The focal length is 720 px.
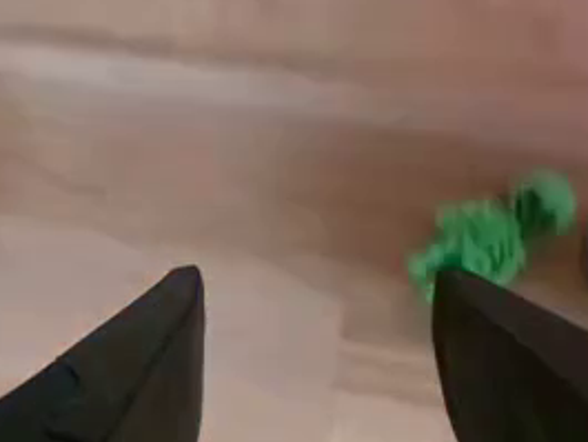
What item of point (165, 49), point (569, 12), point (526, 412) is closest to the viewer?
point (526, 412)

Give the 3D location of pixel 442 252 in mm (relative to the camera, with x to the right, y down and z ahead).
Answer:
(30, 6, 147)

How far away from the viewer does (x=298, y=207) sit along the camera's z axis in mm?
159

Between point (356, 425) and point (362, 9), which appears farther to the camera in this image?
point (356, 425)

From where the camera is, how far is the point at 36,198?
0.577 ft

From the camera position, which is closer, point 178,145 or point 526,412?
point 526,412

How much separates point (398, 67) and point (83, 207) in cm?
8.2

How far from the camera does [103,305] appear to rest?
0.582 ft

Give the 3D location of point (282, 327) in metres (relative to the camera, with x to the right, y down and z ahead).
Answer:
(-0.003, 0.024, 0.166)

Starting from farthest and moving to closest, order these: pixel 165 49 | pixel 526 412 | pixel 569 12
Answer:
pixel 165 49
pixel 569 12
pixel 526 412

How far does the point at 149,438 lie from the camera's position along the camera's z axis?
72mm

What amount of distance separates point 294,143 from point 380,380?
0.184ft

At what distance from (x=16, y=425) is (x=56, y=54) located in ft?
0.409

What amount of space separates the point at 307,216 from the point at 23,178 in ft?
0.239

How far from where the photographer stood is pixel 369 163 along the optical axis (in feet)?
0.503

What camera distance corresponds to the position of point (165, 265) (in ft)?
0.560

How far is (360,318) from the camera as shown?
16.1cm

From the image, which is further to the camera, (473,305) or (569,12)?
(569,12)

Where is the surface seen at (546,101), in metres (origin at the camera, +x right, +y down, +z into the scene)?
(0.049, -0.024, 0.142)

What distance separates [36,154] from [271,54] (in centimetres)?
6.5

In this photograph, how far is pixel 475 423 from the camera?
92mm

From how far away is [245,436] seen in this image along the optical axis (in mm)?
175
